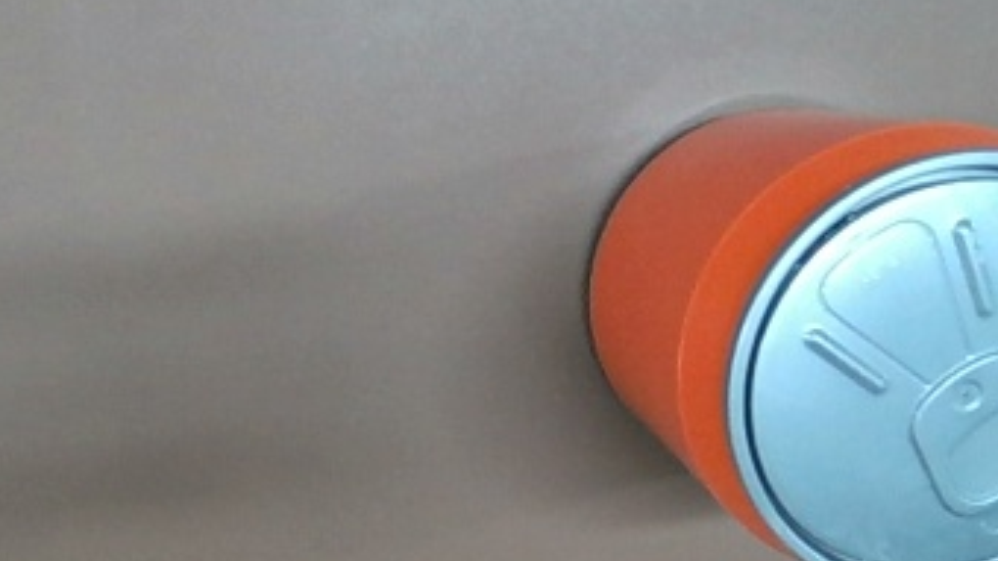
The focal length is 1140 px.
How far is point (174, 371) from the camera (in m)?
0.606
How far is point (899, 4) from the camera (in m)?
0.555
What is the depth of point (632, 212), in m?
0.539
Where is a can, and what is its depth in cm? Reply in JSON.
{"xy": [908, 342], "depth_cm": 39.5}
